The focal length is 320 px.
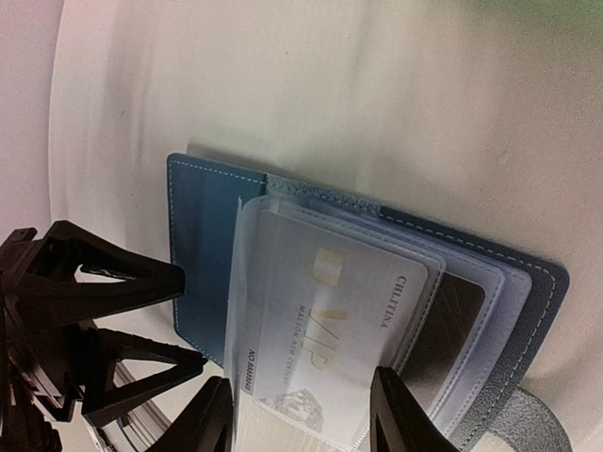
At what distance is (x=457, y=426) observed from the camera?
86 mm

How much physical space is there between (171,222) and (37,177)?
400 mm

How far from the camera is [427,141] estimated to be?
3.30 inches

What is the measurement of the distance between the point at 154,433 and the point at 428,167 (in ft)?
1.191

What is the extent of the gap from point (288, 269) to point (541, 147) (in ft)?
0.274

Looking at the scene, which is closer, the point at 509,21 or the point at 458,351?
the point at 509,21

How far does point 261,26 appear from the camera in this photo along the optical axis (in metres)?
0.110

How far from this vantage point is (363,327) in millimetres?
95

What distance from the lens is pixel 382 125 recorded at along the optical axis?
9.1cm

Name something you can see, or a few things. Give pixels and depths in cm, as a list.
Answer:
- black card (455, 320): 8.2 cm
- silver-grey credit card (340, 314): 9.8 cm

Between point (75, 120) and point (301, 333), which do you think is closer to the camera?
point (301, 333)

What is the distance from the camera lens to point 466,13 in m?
0.067

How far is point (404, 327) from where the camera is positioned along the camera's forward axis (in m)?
0.088

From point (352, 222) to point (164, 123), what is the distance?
0.122 m

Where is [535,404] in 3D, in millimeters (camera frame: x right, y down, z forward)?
(76, 56, 72)

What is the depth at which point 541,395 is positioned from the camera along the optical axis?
0.233 ft

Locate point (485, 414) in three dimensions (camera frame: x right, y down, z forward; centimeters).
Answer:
(6.3, 6.2, 8.1)

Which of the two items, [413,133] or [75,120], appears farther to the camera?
[75,120]
